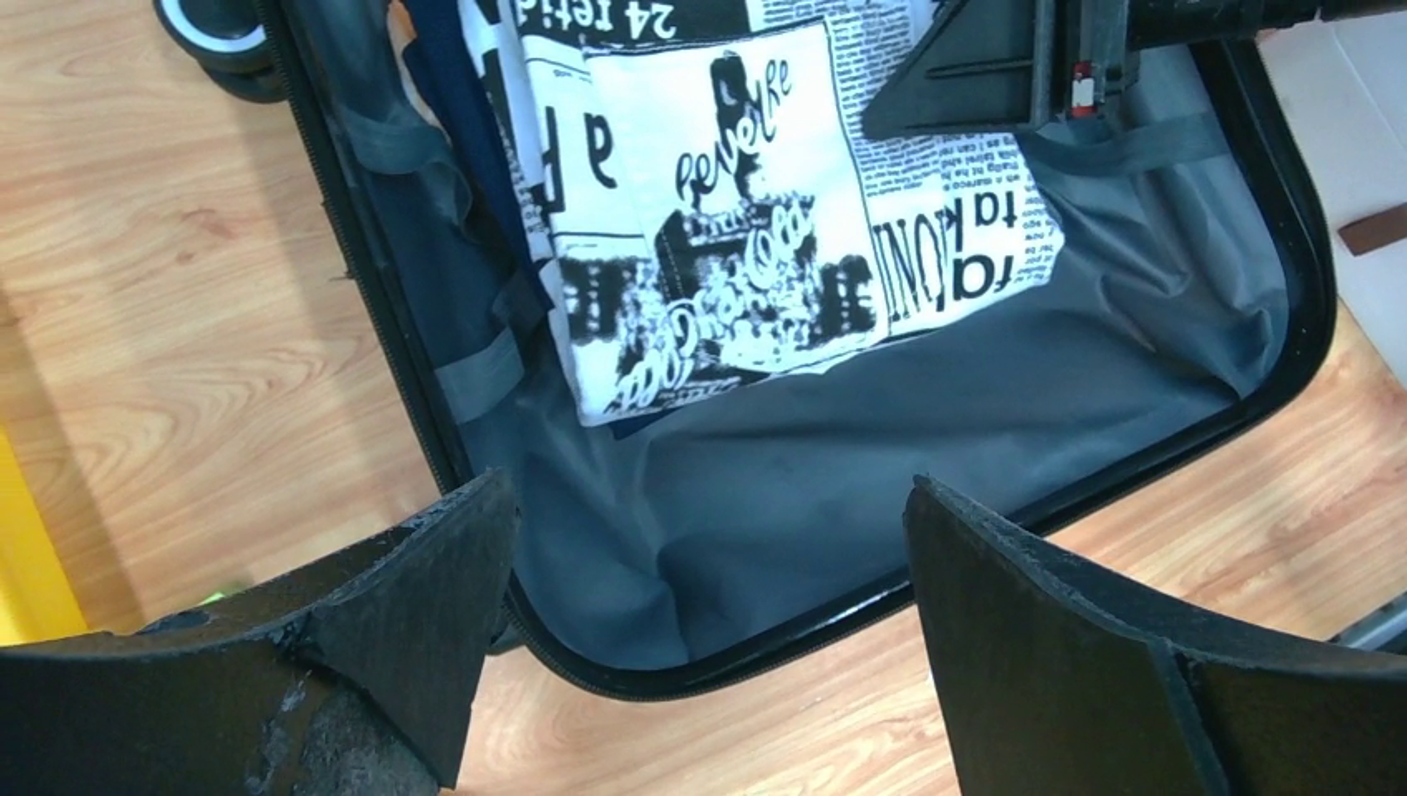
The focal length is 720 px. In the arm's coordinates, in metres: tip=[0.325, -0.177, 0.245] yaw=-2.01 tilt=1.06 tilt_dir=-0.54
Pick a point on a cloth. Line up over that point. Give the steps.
Cloth: at (714, 216)
Going straight down, the gripper lands at: (634, 506)
Error right in the picture ≈ 0.024 m
Error up in the picture ≈ 0.118 m
Picture right, in the arm's axes = (cos(yaw), sin(yaw)) = (cos(-2.01), sin(-2.01)) = (-0.425, -0.905)
Picture up, in the arm's axes = (-sin(yaw), cos(yaw)) = (0.905, -0.425)
Move = error right * picture right + error up * picture up = 0.024 * (-0.425, -0.905) + 0.118 * (0.905, -0.425) = (0.097, -0.072) m
Target = tip + move = (0.325, -0.177) + (0.097, -0.072) = (0.422, -0.249) m
Distance to move = sqrt(0.097^2 + (-0.072)^2) = 0.121 m
Lined up before the move (within 0.02 m)? 0.121 >= 0.02, so no
